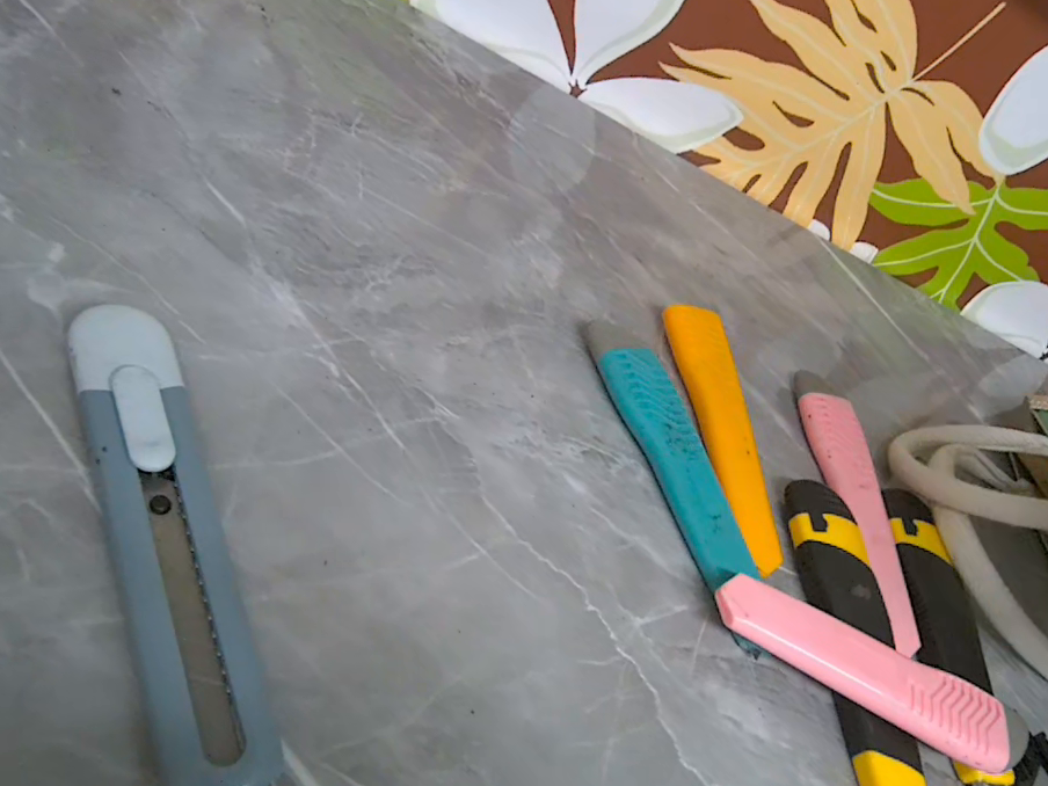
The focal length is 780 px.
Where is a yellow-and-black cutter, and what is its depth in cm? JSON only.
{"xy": [824, 533], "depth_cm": 36.3}
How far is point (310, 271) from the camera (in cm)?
30.4
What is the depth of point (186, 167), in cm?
30.0
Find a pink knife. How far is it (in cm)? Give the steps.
Location: (832, 422)
Opposite edges: (809, 373), (920, 637)
Span in the image = √((920 − 809)² + (637 − 373)²) = 286 px
Actual span ≈ 14.9 cm
Depth = focal length × actual span / span in the image = 780 × 14.9 / 286 = 40.6 cm
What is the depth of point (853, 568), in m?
0.36
